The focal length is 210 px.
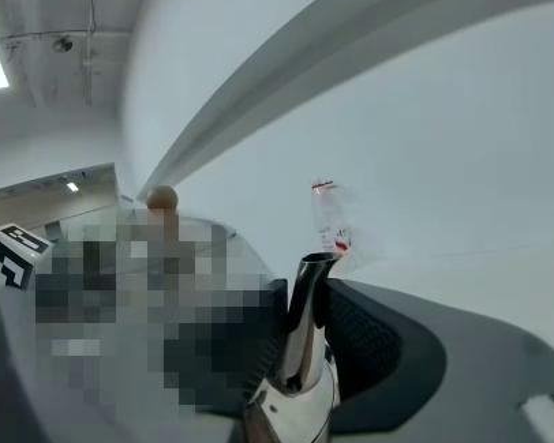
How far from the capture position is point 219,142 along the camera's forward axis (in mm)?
1006

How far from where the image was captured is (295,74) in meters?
0.562

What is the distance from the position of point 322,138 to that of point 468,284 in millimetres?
554

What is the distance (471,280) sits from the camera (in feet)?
1.122

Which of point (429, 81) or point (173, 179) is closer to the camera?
point (429, 81)

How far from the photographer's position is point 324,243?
24.96 inches

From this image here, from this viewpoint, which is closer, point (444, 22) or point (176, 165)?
point (444, 22)

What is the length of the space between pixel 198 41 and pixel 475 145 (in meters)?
1.020

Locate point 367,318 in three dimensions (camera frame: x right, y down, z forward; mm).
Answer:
(34, 39, 74)

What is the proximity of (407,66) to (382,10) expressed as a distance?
174mm

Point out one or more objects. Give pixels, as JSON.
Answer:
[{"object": "steel spout", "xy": [309, 312]}]

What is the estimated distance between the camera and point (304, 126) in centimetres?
61.6

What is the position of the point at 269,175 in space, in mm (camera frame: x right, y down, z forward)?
(-33, -185, 818)

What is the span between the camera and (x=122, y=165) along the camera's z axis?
2850 millimetres

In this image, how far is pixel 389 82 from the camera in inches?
15.18

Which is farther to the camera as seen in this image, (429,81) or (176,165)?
(176,165)

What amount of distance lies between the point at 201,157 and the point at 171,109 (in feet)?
1.070

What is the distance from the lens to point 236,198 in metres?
1.057
